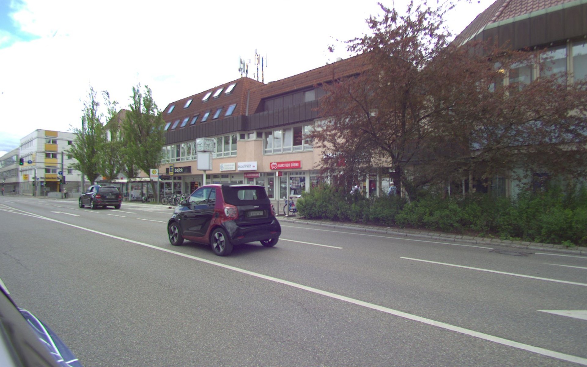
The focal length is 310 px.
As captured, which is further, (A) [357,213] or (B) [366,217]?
(B) [366,217]

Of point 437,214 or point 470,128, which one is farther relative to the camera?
point 437,214

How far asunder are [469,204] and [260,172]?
72.9 ft

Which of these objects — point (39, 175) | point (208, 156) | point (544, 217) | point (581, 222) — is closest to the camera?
point (581, 222)

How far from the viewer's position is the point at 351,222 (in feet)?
41.7

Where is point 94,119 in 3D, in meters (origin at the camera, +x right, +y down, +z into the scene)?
(-29.24, -9.16, 45.87)

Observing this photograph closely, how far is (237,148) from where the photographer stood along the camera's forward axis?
3057cm

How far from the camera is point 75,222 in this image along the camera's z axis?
13.3m

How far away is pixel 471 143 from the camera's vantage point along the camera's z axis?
11756mm

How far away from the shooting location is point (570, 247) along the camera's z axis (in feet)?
23.8

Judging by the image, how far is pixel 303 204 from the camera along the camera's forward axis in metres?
6.58

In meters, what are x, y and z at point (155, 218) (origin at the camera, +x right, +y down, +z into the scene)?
(-6.77, 1.79, 15.45)

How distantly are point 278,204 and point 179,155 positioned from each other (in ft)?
116

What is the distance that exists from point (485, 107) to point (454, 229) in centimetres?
423

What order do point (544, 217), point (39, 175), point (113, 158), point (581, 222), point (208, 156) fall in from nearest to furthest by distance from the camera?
point (581, 222)
point (544, 217)
point (208, 156)
point (113, 158)
point (39, 175)

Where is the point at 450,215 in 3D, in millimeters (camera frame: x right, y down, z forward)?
(5190, 1042, 9795)

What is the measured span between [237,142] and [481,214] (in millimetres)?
29109

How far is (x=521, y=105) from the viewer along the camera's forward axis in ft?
26.3

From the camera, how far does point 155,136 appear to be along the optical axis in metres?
33.4

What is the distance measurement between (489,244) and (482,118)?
453 cm

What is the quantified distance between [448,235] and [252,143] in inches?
902

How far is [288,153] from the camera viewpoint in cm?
2763
